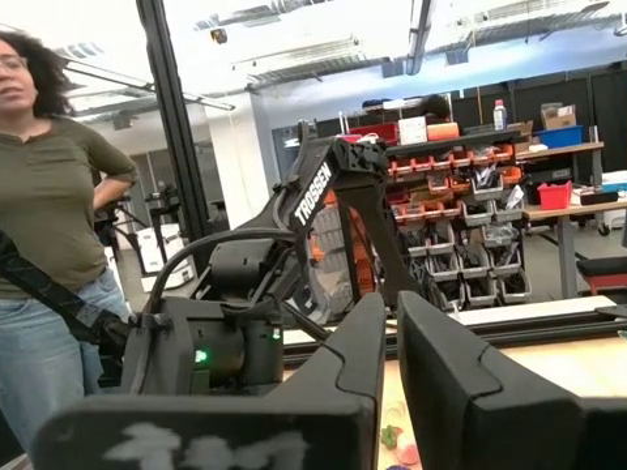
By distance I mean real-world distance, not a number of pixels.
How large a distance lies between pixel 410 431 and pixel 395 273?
23.2 centimetres

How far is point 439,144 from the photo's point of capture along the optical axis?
200.9 cm

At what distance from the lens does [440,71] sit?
429.0cm

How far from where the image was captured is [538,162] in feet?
11.642

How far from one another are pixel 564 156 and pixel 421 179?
2.156 metres

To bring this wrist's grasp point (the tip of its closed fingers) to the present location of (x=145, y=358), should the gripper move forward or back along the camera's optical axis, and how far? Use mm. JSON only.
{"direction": "forward", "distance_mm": 175}

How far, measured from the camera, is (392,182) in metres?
2.165

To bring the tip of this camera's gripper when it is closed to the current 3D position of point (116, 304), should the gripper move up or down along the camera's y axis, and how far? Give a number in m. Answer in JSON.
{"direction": "down", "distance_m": 0.176}

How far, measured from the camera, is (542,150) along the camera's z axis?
3.434 meters

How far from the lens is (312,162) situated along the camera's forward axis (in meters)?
0.466

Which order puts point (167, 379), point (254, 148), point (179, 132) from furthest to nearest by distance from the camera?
point (254, 148), point (179, 132), point (167, 379)

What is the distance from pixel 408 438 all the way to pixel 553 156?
3.701 metres

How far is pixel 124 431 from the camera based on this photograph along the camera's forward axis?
36 millimetres

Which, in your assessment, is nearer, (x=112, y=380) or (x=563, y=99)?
(x=112, y=380)

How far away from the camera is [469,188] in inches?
80.92

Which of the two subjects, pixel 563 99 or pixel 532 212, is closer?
pixel 532 212

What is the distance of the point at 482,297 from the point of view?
217.6 cm

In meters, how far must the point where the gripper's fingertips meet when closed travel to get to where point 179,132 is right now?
0.704

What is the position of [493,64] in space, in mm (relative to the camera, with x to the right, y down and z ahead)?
(1824, -1731, 4140)

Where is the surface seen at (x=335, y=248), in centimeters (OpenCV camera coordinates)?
(14.3, 8.8, 270.9)

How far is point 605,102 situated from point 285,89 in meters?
3.217

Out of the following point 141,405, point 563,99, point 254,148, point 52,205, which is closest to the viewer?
point 141,405

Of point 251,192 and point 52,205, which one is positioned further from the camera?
point 251,192

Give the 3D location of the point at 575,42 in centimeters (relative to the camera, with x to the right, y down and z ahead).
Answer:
(257.7, -189.9, 393.7)

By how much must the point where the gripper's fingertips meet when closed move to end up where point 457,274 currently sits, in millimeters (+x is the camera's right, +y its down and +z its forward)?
(729, 187, 2025)

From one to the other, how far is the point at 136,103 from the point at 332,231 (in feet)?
9.618

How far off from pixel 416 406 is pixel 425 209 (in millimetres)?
2135
